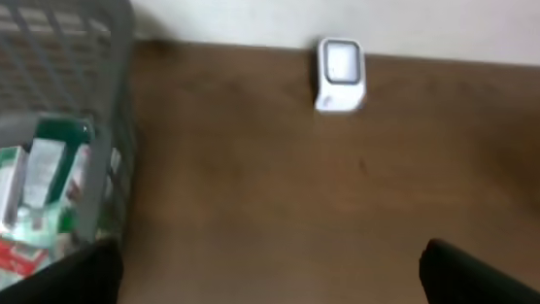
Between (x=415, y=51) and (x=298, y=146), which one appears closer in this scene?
(x=298, y=146)

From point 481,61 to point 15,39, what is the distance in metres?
0.908

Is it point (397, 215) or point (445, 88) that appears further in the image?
point (445, 88)

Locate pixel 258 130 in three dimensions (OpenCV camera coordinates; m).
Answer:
(-0.021, -0.041, 0.598)

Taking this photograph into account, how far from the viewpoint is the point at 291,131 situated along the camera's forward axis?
609 millimetres

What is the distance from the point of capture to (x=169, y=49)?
63.6 centimetres

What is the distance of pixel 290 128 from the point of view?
610 millimetres

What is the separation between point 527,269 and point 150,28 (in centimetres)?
82.5

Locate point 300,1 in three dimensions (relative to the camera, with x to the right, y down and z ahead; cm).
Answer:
(5.4, -26.9, 55.5)

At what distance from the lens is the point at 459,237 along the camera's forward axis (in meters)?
0.579

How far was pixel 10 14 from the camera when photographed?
32.4 cm

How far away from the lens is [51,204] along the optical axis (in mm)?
441

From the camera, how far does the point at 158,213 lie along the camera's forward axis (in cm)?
50.9

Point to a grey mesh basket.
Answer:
(121,115)

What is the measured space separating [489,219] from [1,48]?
2.666ft

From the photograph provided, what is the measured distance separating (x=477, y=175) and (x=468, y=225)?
0.114 metres

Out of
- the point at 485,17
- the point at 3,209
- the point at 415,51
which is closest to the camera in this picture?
the point at 3,209

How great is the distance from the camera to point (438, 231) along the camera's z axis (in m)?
0.576
